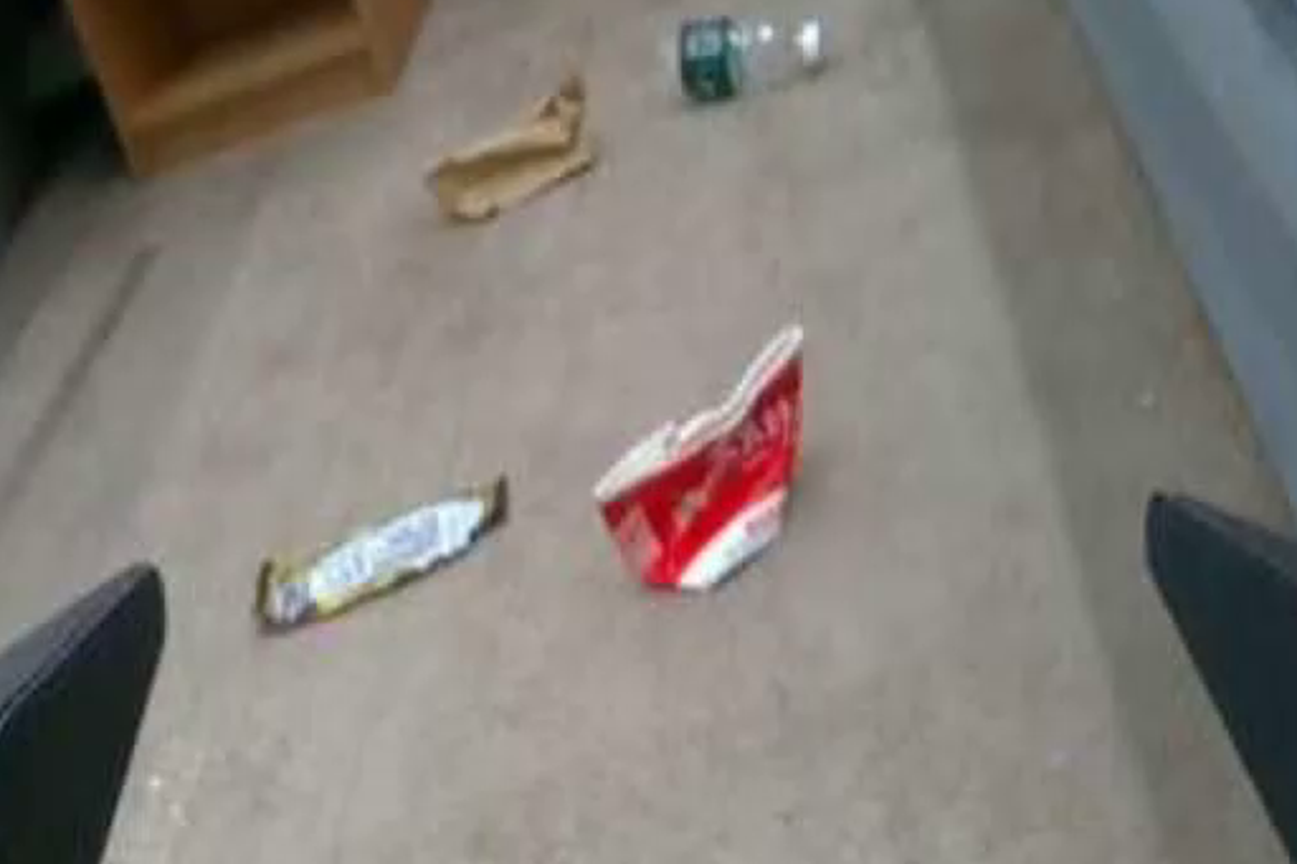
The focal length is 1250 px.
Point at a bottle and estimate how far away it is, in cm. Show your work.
Position in the image: (748, 54)
Endpoints: (672, 60), (824, 60)
Span in pixels = 824 − 672 = 152 px
True span ≈ 15.7 cm
Depth = focal length × true span / span in pixels = 1250 × 15.7 / 152 = 129.1 cm
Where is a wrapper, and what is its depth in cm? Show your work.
Position in the image: (376, 553)
Endpoints: (257, 606), (503, 512)
Span in pixels = √((503 − 257)² + (606 − 512)²) = 263 px
True span ≈ 20.1 cm
Depth = focal length × true span / span in pixels = 1250 × 20.1 / 263 = 95.5 cm
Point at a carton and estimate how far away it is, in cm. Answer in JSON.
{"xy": [708, 480], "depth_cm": 82.9}
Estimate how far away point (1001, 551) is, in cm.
76.7
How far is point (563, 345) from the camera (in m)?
1.10
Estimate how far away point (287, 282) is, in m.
1.37
